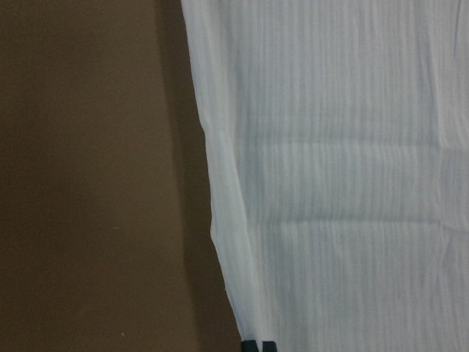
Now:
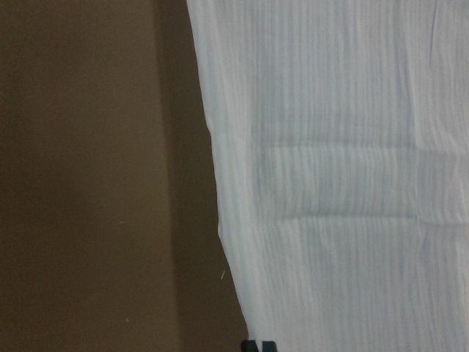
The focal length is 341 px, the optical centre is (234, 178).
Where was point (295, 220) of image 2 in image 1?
[304, 223]
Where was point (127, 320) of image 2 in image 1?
[119, 332]
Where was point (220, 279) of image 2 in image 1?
[222, 289]
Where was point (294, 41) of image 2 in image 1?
[306, 28]
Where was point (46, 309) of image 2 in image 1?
[32, 318]
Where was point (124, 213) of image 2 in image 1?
[117, 215]
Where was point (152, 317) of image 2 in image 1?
[147, 330]
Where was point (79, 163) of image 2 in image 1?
[69, 160]
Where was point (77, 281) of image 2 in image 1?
[65, 288]
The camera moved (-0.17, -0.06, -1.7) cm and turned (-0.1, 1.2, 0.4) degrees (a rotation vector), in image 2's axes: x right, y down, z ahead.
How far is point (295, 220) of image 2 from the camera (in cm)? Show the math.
Same point in image 1: (304, 223)
Lens distortion: small
With the camera's turn undone = (304, 223) rotated by (0.1, -1.2, -0.4) degrees = (297, 222)
Disparity in x = 297 - 295 = 2 px, too small to triangulate
Estimated depth ≈ 19.6 cm
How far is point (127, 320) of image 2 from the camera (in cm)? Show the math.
Same point in image 1: (119, 332)
Lens distortion: small
With the camera's turn undone = (119, 332) rotated by (0.1, -1.2, -0.4) degrees = (112, 333)
Disparity in x = 112 - 127 = -15 px
Pixels from centre = 112 - 234 = -122 px
Depth = (focal length · move right - pixels from centre · move ahead) / disparity = (341 · (-0.17) - (-122) · (-1.7)) / (-15) = (-57.97 - 207.4) / (-15) = -265.37 / (-15) = 17.7 cm
